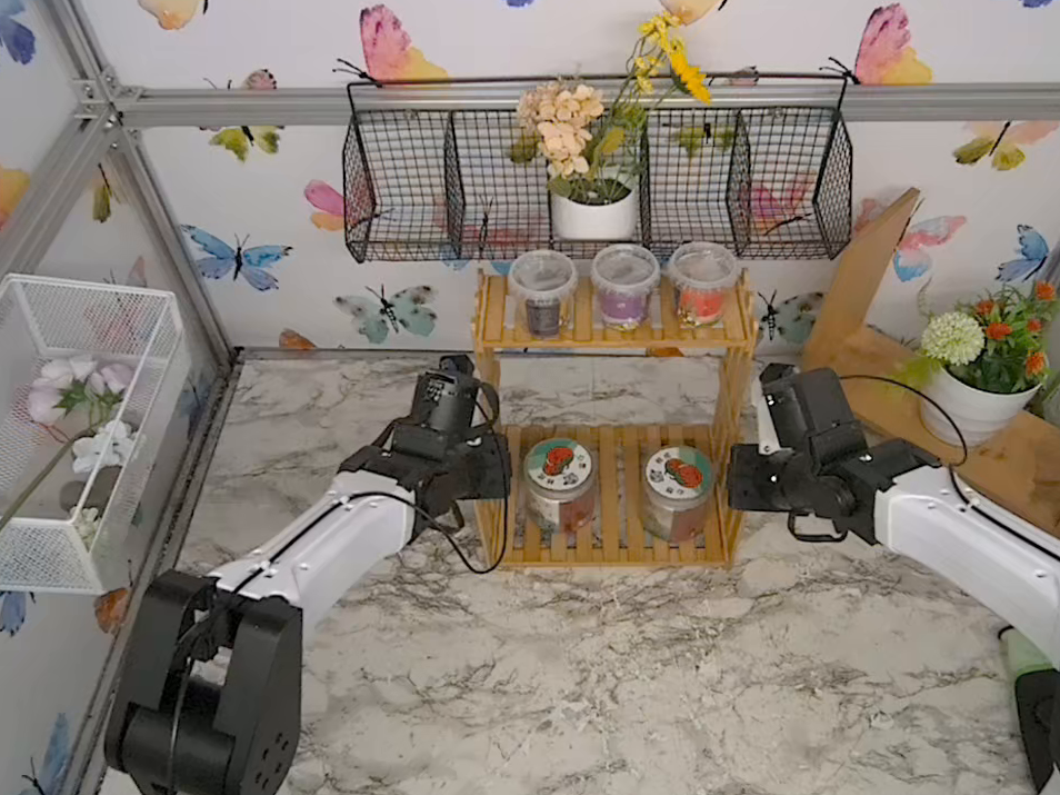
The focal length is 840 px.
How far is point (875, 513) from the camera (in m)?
0.64
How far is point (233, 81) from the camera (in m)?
0.96
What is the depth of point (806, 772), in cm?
85.8
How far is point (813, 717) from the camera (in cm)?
89.6
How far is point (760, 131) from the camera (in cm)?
96.3
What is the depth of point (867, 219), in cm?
108.2
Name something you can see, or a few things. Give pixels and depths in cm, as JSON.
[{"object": "white pot beige flowers", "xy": [592, 148], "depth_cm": 88.3}, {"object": "pink artificial flower stem", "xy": [72, 395], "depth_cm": 75.8}, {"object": "white pot orange flowers", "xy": [979, 374], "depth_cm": 97.3}]
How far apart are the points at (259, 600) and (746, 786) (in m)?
0.57
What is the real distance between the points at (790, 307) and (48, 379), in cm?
89.5
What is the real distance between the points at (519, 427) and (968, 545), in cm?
67.5
